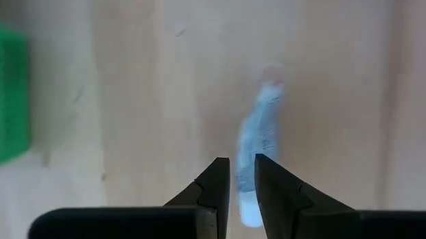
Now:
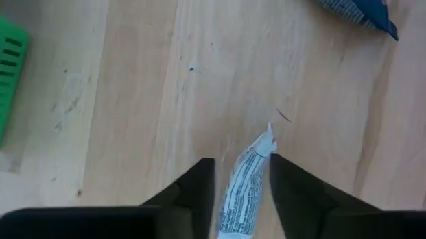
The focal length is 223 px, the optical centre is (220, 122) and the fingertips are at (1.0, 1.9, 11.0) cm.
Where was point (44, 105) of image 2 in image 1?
[54, 101]
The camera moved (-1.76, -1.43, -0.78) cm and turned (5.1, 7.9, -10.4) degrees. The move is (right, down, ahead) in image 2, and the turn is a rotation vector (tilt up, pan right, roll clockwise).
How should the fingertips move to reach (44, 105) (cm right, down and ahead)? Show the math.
Same point in image 1: (54, 101)
Lens distortion: small
With the camera's turn undone = (54, 101) rotated by (-5.1, -7.9, 10.4) degrees = (9, 84)
Shift in x = 9 − 44 = -35 px
Pixels from centre = 9 − 220 = -211 px
Depth = (focal length × move right − pixels from centre × move ahead) ÷ shift = (223 × (-1.76) − (-211) × (-0.78)) ÷ (-35) = (-392.48 − 164.58) ÷ (-35) = -557.06 ÷ (-35) = 15.9 cm
Right of the camera ≈ -12.8 cm
Down from the camera ≈ -1.2 cm
From the fingertips = (right, down, depth) − fingertips = (-12.8, -1.2, 15.9) − (1.0, 1.9, 11.0) = (-13.8, -3.1, 4.9) cm
Between the fingers? no
